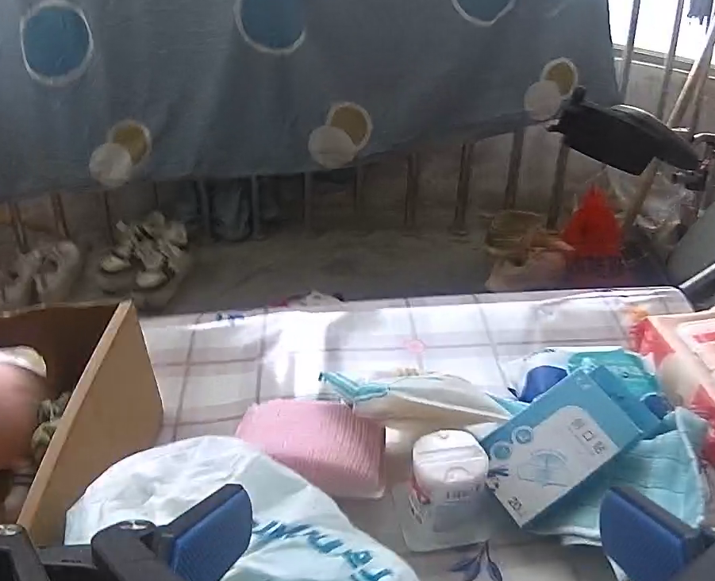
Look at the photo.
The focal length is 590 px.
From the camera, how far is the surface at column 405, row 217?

1.64 m

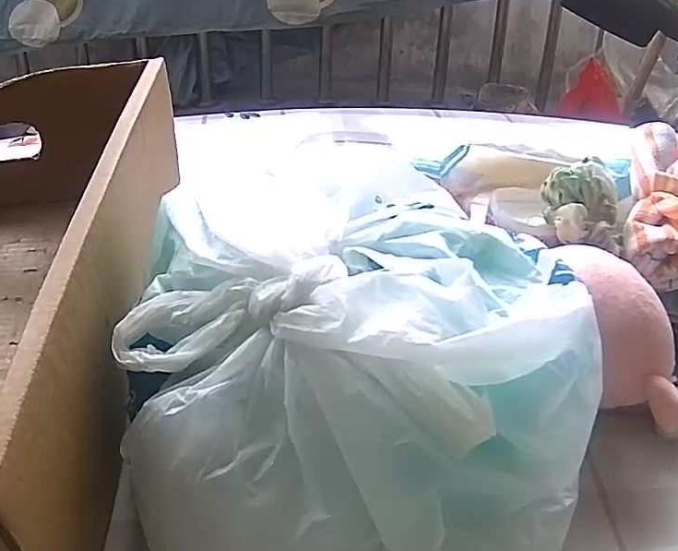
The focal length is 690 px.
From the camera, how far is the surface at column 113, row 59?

1.50 m

